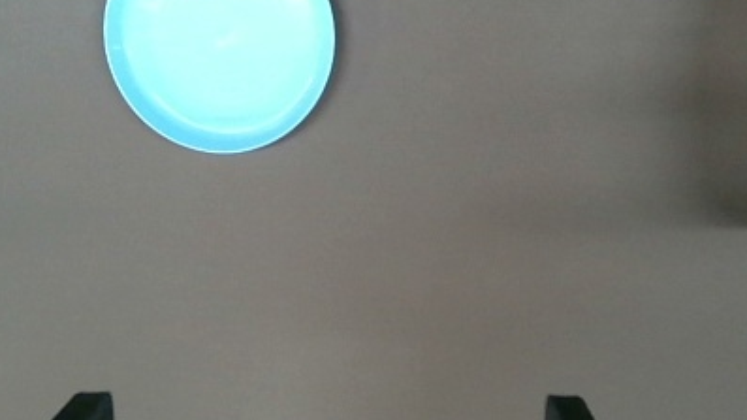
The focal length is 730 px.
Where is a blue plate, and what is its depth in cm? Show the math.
Position in the image: (221, 25)
Opposite edges: (104, 33), (333, 33)
Size in pixels = 333 - 104 = 229 px
Real size ~ 18.4 cm
Distance = focal length * real size / size in pixels = 730 * 18.4 / 229 = 58.7 cm
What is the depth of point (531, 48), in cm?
57.5
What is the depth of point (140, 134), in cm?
61.2
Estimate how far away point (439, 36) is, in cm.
57.8
